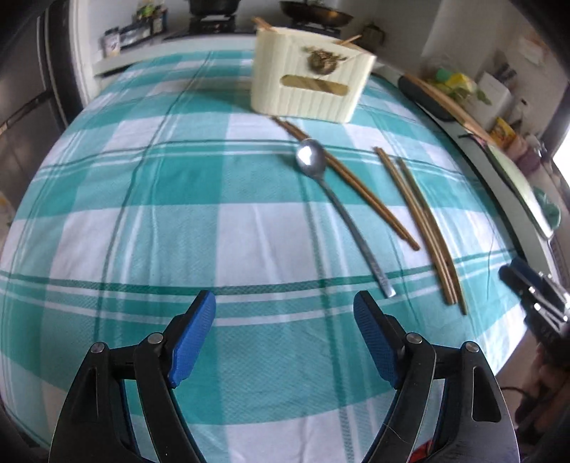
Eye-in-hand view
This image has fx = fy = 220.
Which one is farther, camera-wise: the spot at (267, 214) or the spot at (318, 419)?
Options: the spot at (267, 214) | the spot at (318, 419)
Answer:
the spot at (267, 214)
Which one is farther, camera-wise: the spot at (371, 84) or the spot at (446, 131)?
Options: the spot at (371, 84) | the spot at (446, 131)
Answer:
the spot at (371, 84)
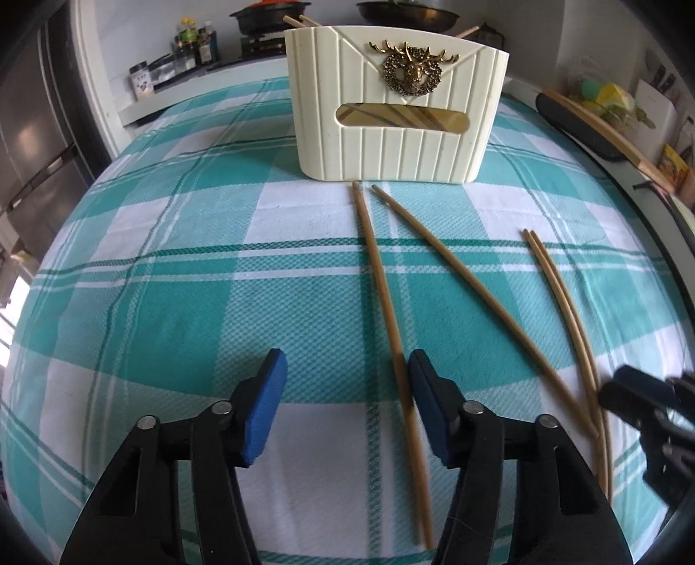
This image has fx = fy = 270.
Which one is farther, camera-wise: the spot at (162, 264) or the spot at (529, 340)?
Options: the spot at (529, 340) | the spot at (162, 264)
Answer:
the spot at (162, 264)
